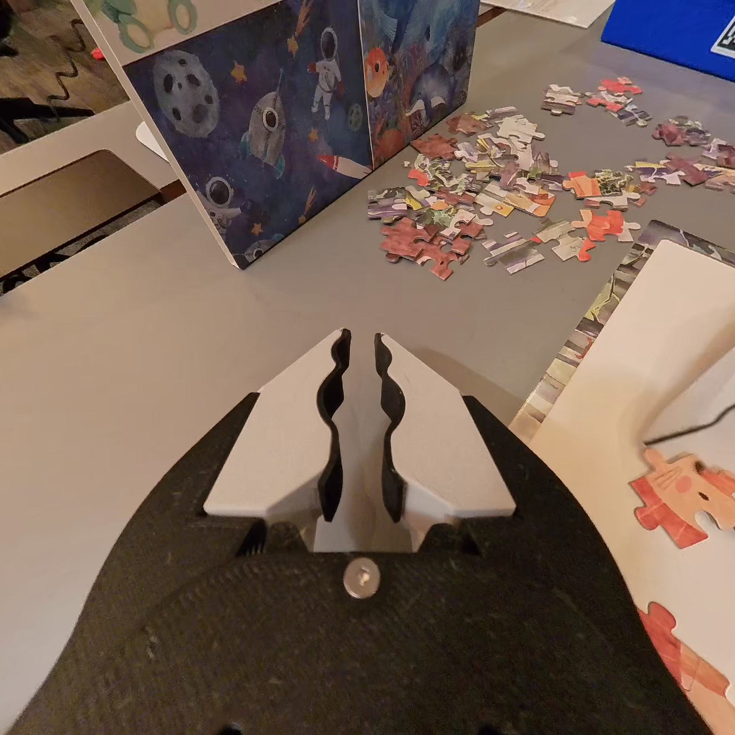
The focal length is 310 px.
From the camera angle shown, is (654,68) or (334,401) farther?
(654,68)

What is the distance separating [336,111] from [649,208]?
0.254 m

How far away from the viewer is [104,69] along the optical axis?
1.819 m

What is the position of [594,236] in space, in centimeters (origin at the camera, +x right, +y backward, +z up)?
(17.1, -23.3, 9.9)

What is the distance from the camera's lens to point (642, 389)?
17.9 centimetres

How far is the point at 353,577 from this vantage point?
0.051 m

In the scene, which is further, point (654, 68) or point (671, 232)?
point (654, 68)

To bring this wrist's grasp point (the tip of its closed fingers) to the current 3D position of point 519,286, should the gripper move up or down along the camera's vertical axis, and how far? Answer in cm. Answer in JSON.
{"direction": "up", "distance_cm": 4.2}

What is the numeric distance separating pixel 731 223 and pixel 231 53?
1.181 ft

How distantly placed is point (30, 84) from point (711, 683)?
124.58 inches

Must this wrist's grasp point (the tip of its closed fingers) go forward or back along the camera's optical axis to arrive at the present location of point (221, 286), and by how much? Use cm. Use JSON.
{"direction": "forward", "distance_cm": 6.5}

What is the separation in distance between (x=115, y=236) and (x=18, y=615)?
239 mm

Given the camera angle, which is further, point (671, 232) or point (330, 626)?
point (671, 232)

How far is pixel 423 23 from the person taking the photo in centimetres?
23.2

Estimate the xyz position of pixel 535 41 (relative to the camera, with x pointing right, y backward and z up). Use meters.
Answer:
(0.208, -0.381, 0.403)

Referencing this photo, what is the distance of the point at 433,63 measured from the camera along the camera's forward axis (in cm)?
26.0

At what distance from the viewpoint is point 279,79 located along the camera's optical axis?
0.177m

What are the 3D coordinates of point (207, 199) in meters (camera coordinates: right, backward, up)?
(-0.093, -0.180, 0.098)

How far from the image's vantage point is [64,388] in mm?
184

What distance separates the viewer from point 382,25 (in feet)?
0.685

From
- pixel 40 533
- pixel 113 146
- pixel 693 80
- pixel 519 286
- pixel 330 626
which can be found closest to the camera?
pixel 330 626

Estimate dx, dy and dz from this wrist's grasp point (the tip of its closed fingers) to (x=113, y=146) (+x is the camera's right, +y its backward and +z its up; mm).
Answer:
(-244, -143, 197)

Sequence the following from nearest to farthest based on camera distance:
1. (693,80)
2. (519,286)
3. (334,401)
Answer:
(334,401) < (519,286) < (693,80)

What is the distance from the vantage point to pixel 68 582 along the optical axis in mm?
141

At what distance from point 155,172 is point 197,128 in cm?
16.5

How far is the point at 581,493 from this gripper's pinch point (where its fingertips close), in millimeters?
133
